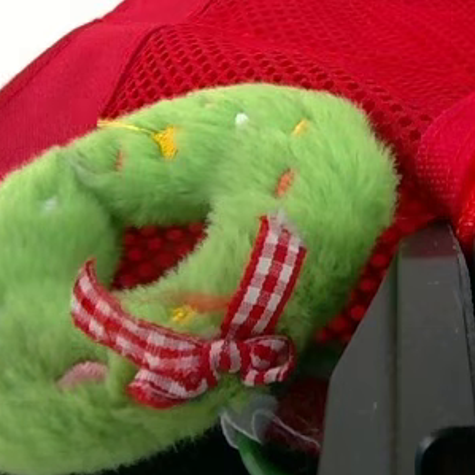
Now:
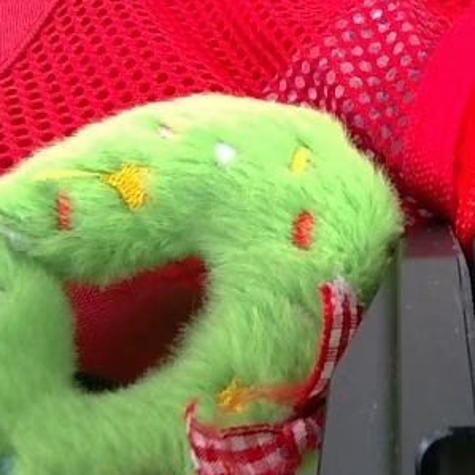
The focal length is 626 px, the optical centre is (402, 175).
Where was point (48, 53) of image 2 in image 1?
hidden
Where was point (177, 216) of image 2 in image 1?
moved
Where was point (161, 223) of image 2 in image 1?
moved
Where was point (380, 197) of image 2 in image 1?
moved
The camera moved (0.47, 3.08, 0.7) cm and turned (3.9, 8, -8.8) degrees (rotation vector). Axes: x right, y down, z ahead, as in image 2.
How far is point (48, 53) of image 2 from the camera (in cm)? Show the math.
In image 1: hidden, so can't triangulate
Depth ≈ 13.9 cm
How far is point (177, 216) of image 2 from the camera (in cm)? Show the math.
In image 1: it moved, so can't triangulate
Depth ≈ 8.0 cm
